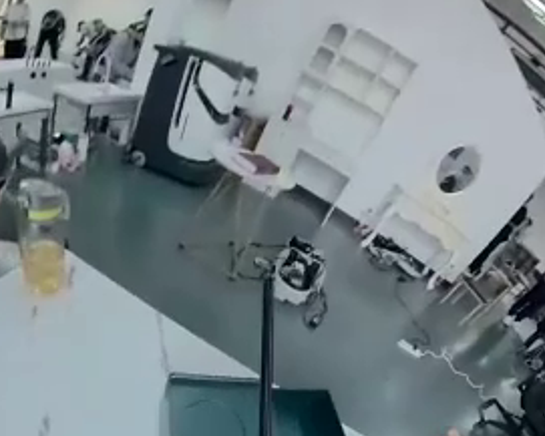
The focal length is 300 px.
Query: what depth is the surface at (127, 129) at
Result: 299 centimeters
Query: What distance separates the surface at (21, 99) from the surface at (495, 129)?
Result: 410 centimeters
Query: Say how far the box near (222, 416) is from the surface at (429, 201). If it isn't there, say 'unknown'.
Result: 346 centimeters
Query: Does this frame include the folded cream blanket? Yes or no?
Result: No
